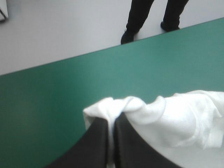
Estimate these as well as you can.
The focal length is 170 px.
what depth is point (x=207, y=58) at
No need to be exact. From the lens, point (x=207, y=58) is about 50cm away.
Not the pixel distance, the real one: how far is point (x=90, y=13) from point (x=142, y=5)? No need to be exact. A string stretched from point (x=90, y=13) to point (x=142, y=5) would measure 68cm.
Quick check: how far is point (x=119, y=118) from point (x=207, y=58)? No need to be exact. Measured in 3D, the distance from point (x=119, y=118) to point (x=207, y=58) is 49cm.
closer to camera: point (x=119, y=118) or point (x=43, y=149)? Of point (x=43, y=149) and point (x=119, y=118), the one nearer the lens is point (x=119, y=118).
